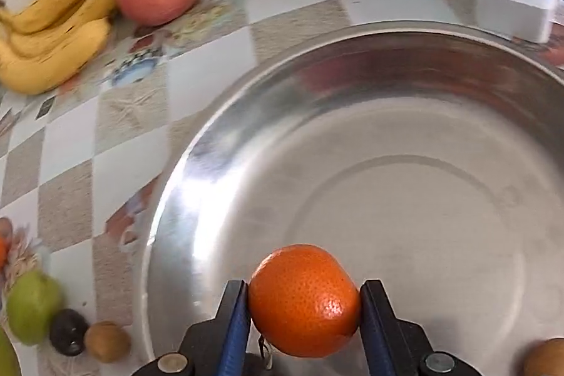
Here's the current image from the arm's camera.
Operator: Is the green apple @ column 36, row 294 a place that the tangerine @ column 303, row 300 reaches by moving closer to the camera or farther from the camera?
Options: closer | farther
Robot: farther
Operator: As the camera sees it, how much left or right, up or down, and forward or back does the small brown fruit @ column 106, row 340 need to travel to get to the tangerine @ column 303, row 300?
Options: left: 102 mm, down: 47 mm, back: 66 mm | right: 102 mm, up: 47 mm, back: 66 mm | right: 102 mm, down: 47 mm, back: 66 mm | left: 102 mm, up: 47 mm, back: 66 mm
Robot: right: 102 mm, up: 47 mm, back: 66 mm
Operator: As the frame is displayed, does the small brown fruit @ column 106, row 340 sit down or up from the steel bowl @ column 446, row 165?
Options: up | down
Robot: down
